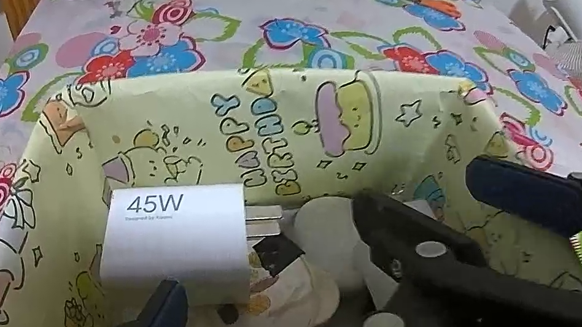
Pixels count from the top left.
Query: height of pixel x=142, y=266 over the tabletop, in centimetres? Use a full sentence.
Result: Relative to the tabletop, the height of pixel x=142, y=266 is 6.5 cm.
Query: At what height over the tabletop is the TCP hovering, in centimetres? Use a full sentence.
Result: The fingertips are 6.1 cm off the tabletop.
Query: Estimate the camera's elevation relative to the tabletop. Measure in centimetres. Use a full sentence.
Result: The camera is 18.4 cm above the tabletop.
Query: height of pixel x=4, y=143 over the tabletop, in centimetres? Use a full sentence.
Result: Pixel x=4, y=143 is 0.0 cm above the tabletop.
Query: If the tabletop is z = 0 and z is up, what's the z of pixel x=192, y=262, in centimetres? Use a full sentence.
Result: Relative to the tabletop, the height of pixel x=192, y=262 is 6.5 cm.
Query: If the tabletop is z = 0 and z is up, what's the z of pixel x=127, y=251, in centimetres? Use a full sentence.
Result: Measured up from the tabletop, pixel x=127, y=251 is at 6.6 cm.
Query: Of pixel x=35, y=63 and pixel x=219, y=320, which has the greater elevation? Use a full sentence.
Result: Of pixel x=35, y=63 and pixel x=219, y=320, pixel x=219, y=320 is higher.
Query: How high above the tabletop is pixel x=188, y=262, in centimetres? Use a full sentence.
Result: Pixel x=188, y=262 is 6.5 cm above the tabletop.
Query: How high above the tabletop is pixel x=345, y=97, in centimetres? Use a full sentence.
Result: Measured up from the tabletop, pixel x=345, y=97 is at 8.7 cm.
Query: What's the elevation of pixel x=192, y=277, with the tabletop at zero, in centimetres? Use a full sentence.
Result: Pixel x=192, y=277 is 6.2 cm above the tabletop.
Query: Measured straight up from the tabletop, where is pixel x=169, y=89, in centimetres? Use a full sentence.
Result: Measured up from the tabletop, pixel x=169, y=89 is at 9.4 cm.
